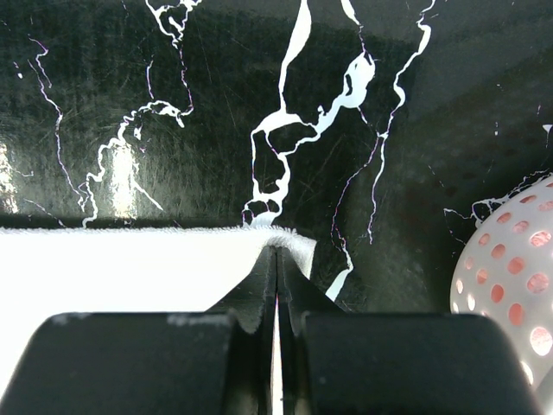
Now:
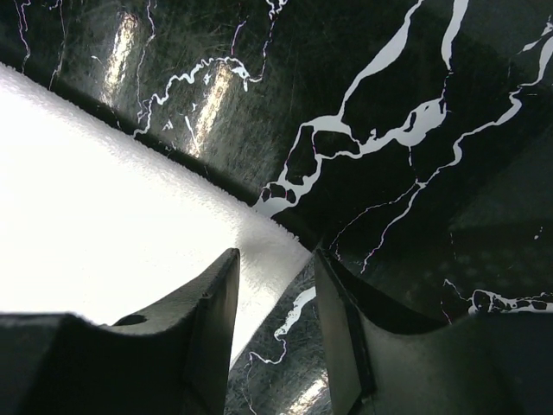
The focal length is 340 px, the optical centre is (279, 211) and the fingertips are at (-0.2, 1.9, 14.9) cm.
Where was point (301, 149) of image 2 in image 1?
[261, 156]
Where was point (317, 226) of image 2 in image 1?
[311, 221]
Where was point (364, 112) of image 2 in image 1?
[303, 95]
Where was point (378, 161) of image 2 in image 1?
[337, 133]
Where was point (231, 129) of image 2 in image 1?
[184, 171]
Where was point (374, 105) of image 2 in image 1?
[309, 84]
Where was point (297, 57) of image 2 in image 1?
[218, 72]
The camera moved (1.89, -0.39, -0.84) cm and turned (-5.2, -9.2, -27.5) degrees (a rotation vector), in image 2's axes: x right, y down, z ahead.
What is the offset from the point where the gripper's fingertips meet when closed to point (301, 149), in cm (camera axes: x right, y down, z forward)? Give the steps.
Match in image 1: (261, 156)
Lens distortion: small
With the camera's turn undone = (261, 156) rotated by (5.2, 9.2, 27.5) degrees = (350, 135)
Shift in x = 350 − 301 = 49 px
Pixels from centre = 350 − 279 = 71 px
Depth = (focal length × move right − pixels from centre × move ahead) / shift = (340 × 1.89 − 71 × (-0.84)) / 49 = (642.6 − (-59.64)) / 49 = 702.24 / 49 = 14.3 cm
Right of the camera = (x − centre x) × depth / focal length = (301 − 279) × 14.3 / 340 = 0.9 cm
Down from the camera = (y − centre y) × depth / focal length = (149 − 211) × 14.3 / 340 = -2.6 cm
Offset = (right, down, depth) − fingertips = (0.9, -2.6, 14.3) − (-0.2, 1.9, 14.9) = (1.1, -4.5, -0.6) cm
Between the fingers? no
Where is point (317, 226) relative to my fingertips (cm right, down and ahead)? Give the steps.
Match in image 1: (311, 221)
Lens distortion: small
With the camera's turn undone = (311, 221) rotated by (5.2, 9.2, 27.5) degrees = (364, 218)
Shift in x = 364 − 317 = 47 px
Pixels from centre = 364 − 279 = 85 px
Depth = (focal length × move right − pixels from centre × move ahead) / shift = (340 × 1.89 − 85 × (-0.84)) / 47 = (642.6 − (-71.4)) / 47 = 714 / 47 = 15.2 cm
Right of the camera = (x − centre x) × depth / focal length = (317 − 279) × 15.2 / 340 = 1.7 cm
Down from the camera = (y − centre y) × depth / focal length = (226 − 211) × 15.2 / 340 = 0.7 cm
Offset = (right, down, depth) − fingertips = (1.7, 0.7, 15.2) − (-0.2, 1.9, 14.9) = (1.9, -1.2, 0.3) cm
Between the fingers? maybe
